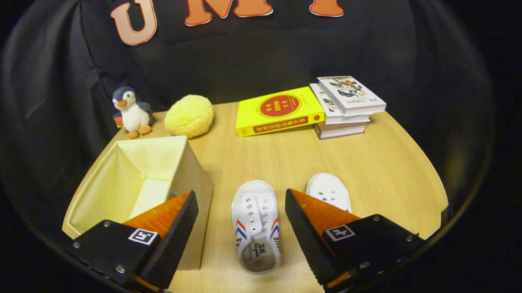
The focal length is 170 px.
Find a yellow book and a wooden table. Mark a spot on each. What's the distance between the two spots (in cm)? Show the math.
Yellow book: pixel (278, 110), depth ≈ 50.7 cm
Wooden table: pixel (297, 158), depth ≈ 40.0 cm
Difference in the image plane ≈ 14.3 cm
Depth difference = 50.7 − 40.0 = 10.7 cm
Total distance = √(difference in the image plane² + depth difference²) = √(14.3² + 10.7²) = 17.9 cm
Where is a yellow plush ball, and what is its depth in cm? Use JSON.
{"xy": [189, 116], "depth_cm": 50.2}
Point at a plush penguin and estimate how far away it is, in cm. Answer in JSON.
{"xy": [133, 111], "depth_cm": 57.5}
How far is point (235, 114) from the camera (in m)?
0.663
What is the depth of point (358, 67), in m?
0.611
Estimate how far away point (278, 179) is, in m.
0.356
